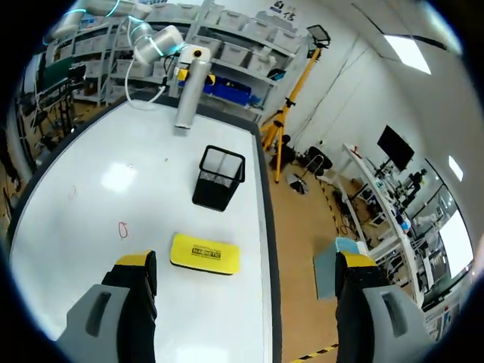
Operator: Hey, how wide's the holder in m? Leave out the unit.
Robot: 0.070
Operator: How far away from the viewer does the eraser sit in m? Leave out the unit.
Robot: 0.224
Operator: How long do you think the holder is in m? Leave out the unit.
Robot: 0.120
